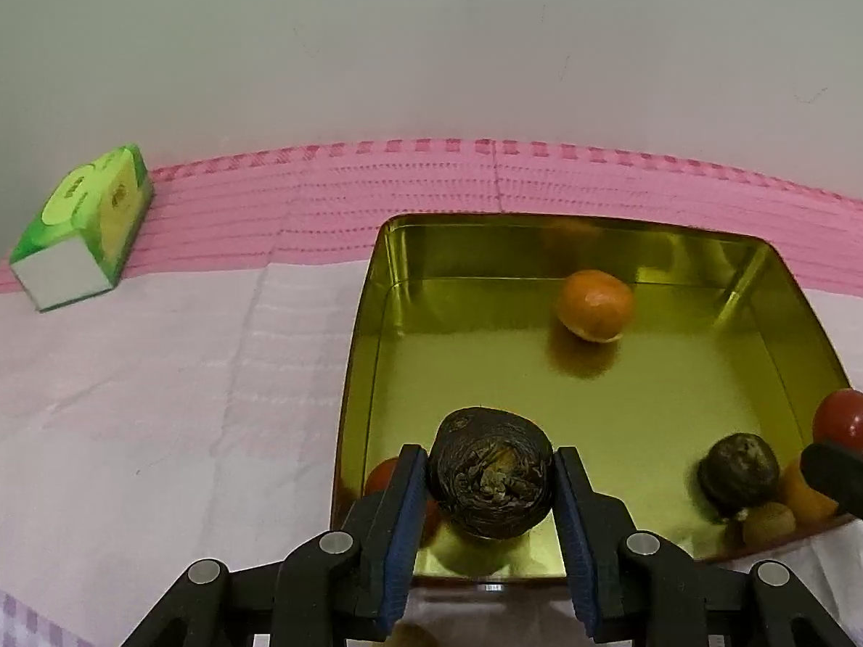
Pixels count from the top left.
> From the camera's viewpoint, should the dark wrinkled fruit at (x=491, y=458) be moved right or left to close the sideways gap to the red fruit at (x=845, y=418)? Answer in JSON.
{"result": "right"}
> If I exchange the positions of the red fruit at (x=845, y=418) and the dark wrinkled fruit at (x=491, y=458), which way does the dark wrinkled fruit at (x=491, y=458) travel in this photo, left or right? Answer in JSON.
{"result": "right"}
